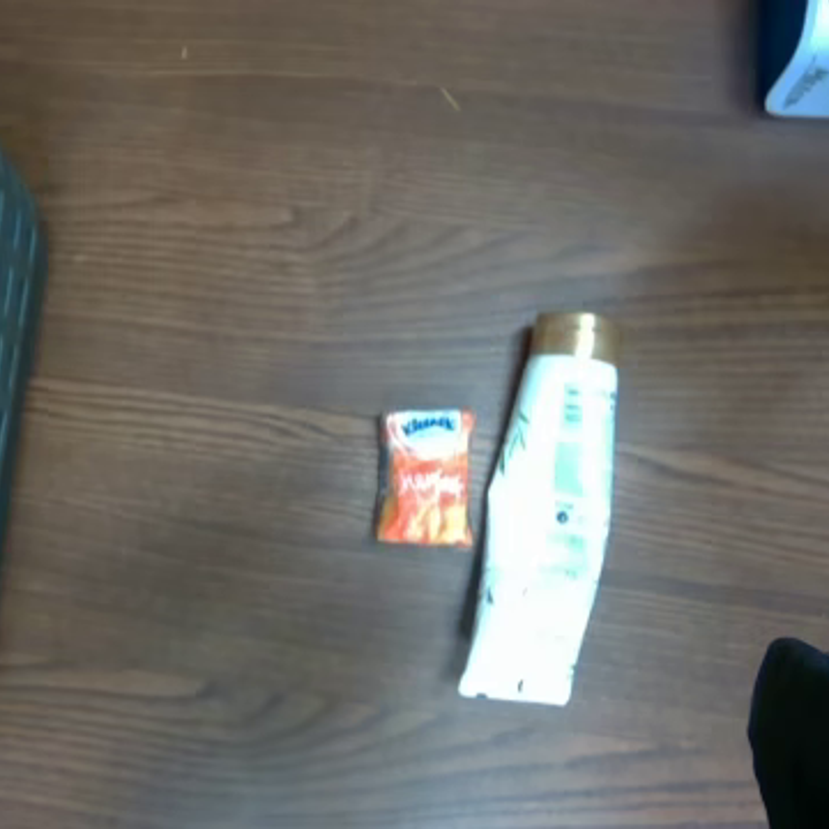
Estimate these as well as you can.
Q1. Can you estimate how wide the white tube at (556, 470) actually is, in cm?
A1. Around 6.2cm, I'd say.

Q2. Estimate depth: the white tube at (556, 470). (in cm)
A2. Around 39.8cm.

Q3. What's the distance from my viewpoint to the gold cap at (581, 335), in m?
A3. It's roughly 0.407m from the lens.

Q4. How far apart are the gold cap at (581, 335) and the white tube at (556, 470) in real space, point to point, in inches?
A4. Close to 3.0in.

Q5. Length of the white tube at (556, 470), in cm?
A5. I'd say 20.9cm.

